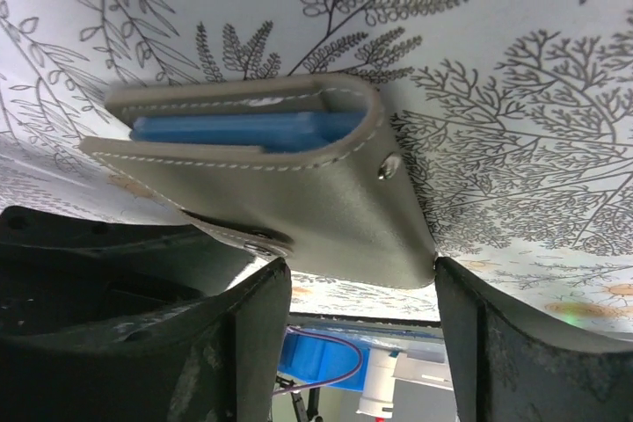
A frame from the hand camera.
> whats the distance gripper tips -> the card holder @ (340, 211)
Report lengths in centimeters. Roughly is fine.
Estimated at 6 cm.
